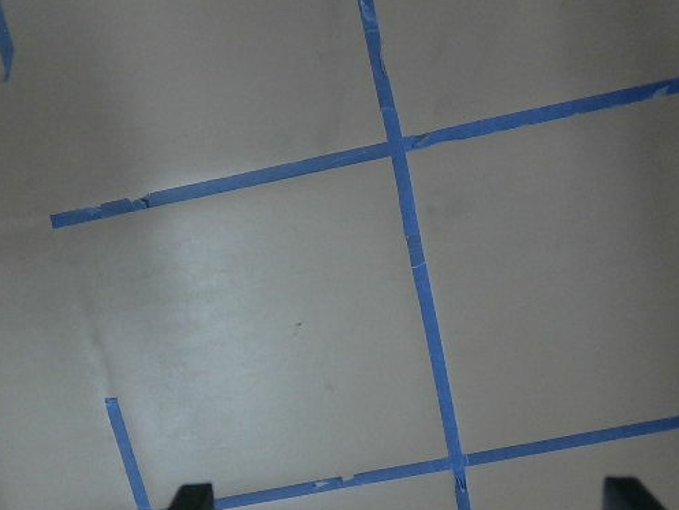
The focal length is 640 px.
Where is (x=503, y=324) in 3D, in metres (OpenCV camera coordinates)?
(0.118, 0.050, 0.455)

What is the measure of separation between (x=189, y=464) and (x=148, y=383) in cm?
7.1

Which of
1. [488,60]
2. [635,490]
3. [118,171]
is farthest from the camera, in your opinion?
[118,171]

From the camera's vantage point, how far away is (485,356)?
1.509ft

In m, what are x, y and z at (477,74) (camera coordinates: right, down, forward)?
(0.092, -0.120, 0.423)

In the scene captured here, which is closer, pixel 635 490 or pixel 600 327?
pixel 635 490

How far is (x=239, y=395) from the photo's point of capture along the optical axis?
0.477 meters

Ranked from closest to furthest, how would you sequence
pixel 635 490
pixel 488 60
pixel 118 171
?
1. pixel 635 490
2. pixel 488 60
3. pixel 118 171

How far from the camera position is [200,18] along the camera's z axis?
0.426m

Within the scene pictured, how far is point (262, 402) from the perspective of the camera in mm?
477

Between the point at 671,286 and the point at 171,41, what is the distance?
1.260 ft

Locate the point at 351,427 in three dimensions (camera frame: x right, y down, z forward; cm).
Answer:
(0.9, 13.0, 47.6)

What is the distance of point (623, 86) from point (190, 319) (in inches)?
13.41

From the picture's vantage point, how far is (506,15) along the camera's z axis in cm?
41.4

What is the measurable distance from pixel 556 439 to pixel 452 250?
0.165 m

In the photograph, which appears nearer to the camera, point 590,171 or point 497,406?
point 590,171

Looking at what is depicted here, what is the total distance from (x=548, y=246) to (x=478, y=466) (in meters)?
0.175

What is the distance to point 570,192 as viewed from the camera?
0.434 metres

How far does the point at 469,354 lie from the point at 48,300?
31.1 centimetres

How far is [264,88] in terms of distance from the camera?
433 millimetres

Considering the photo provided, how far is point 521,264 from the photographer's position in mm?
445

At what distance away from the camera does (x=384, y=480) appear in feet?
1.586
